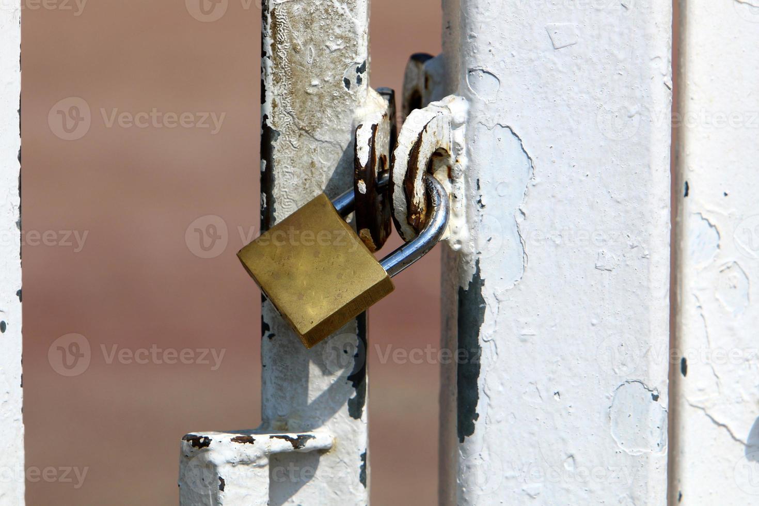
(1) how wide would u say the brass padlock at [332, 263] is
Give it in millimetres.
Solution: 39
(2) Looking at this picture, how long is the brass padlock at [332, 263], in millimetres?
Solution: 62
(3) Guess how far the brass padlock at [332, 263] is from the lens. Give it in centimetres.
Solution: 37
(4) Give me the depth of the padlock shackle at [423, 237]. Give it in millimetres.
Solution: 368
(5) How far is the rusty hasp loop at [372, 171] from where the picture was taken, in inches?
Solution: 14
